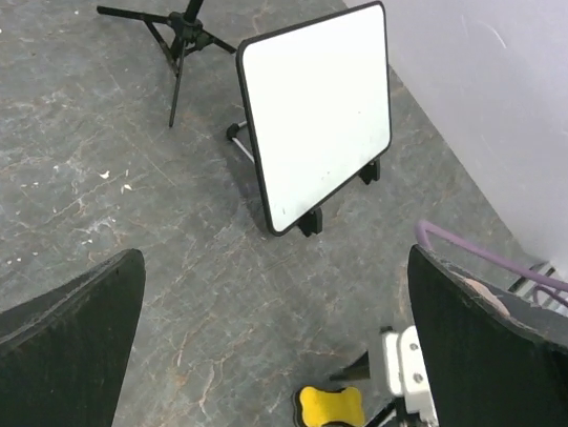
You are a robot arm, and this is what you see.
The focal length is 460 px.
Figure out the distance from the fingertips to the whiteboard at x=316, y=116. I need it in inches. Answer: 15.3
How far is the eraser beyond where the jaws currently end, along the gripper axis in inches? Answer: 1.7
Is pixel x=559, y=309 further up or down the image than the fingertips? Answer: down
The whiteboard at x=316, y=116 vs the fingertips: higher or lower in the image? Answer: higher
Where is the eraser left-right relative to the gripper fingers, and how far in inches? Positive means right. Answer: +1.9
